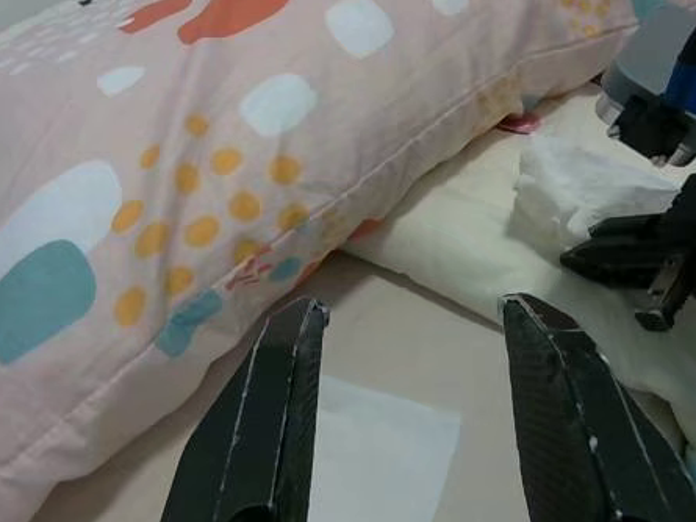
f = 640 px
**Can you tell how much farther the camera is from the spot at pixel (394, 7) than from the flat paper sheet at (369, 479)?**
0.073m

**How far is the spot at pixel (401, 117) from where the picture was taken?**
0.346m

**From the camera, how far is the spot at pixel (271, 55)?**
0.344m

